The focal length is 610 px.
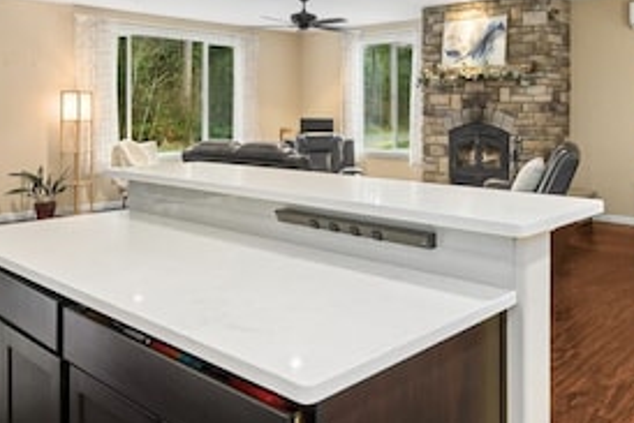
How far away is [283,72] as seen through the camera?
9.89 metres

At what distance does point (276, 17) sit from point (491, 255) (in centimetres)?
732

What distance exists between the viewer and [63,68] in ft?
25.7

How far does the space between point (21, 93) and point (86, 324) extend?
6812 mm

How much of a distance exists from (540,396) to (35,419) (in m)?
1.34

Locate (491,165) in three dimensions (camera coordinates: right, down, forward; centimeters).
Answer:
(207, -56, 694)

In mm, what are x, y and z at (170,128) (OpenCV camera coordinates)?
(-1989, -1230, 8866)

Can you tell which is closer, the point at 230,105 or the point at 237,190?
the point at 237,190

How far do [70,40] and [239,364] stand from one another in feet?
25.0

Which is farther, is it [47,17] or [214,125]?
[214,125]

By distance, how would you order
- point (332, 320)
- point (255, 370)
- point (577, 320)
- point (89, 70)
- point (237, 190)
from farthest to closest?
point (89, 70) > point (577, 320) > point (237, 190) > point (332, 320) > point (255, 370)

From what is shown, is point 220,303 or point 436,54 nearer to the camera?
point 220,303

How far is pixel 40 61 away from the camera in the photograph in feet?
25.0

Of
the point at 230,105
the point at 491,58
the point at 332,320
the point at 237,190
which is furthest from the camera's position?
the point at 230,105

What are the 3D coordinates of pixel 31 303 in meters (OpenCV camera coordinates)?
(-0.75, 0.23, 1.84)

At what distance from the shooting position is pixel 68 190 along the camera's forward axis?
8.06 metres

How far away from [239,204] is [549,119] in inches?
204

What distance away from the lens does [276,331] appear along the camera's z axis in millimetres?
1270

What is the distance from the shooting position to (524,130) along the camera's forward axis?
658cm

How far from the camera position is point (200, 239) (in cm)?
218

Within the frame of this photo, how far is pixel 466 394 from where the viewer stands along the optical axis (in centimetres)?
136

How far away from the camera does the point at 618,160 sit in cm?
641

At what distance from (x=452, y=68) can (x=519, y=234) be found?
6105 millimetres
